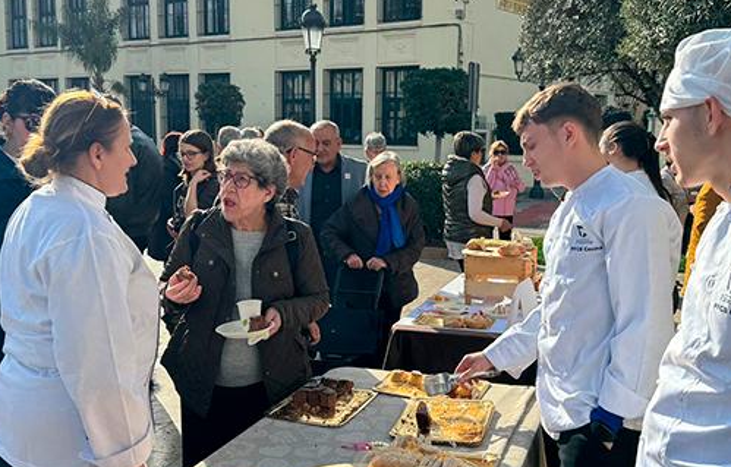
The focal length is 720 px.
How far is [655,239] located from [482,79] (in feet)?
74.4

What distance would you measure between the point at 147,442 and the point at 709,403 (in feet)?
5.24

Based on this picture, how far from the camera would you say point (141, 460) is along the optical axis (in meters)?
2.19

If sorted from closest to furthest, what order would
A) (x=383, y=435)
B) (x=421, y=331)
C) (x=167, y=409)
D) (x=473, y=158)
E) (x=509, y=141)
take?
(x=383, y=435), (x=421, y=331), (x=167, y=409), (x=473, y=158), (x=509, y=141)

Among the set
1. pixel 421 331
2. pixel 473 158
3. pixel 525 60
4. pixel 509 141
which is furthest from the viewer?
pixel 509 141

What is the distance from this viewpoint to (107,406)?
2.11 metres

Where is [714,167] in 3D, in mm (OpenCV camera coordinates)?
(812, -153, 1668)

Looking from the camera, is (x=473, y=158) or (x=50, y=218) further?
(x=473, y=158)

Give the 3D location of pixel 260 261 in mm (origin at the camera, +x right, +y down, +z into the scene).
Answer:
(-443, 118, 3043)

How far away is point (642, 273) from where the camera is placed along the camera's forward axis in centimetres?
227

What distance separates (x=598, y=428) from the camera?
7.56 ft

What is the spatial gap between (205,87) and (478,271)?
2265 cm

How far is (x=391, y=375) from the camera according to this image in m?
3.41

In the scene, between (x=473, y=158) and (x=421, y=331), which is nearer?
(x=421, y=331)

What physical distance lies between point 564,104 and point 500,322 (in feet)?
7.30

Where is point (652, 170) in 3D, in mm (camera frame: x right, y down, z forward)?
(1548, -338, 3865)

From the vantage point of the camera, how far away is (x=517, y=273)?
15.6 feet

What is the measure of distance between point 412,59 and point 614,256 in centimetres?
2222

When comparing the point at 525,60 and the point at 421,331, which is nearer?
the point at 421,331

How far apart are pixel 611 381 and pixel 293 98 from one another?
25.4 metres

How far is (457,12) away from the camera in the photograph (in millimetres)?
22596

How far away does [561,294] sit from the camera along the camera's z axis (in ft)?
7.94

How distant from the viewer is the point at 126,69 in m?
30.5
